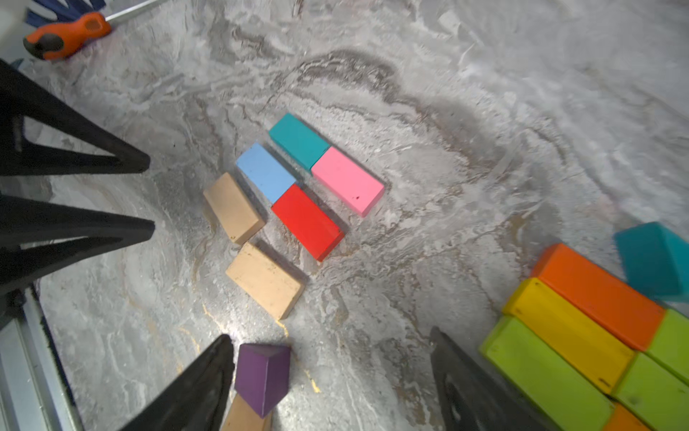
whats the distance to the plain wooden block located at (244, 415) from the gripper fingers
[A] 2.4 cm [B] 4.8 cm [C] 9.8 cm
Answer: C
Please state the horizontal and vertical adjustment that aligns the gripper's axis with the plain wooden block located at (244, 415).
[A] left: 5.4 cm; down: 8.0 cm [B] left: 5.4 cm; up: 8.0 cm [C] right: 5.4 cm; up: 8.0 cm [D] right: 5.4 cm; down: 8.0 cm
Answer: A
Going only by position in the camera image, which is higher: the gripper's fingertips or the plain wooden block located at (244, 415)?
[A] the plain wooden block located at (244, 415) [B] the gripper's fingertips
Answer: B
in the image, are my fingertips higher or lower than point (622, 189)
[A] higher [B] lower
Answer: B
